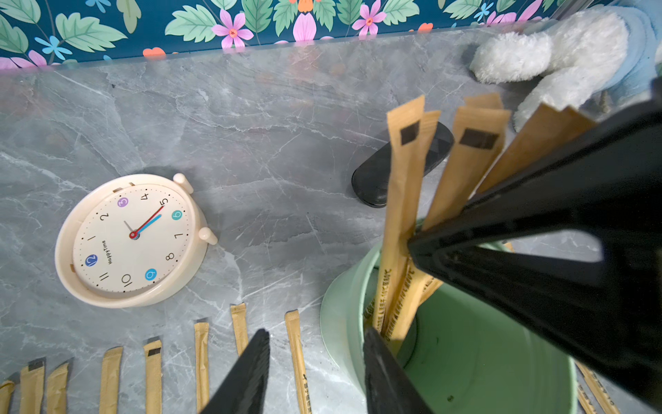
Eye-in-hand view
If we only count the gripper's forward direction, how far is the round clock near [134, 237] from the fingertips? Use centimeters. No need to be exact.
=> Around 13 cm
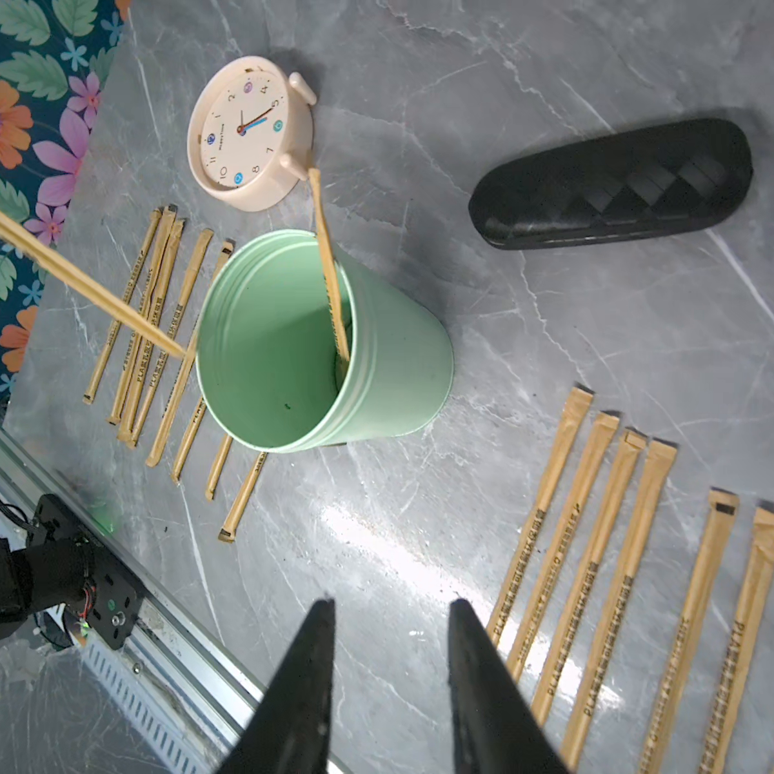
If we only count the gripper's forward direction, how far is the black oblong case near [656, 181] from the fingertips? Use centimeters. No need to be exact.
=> Around 22 cm
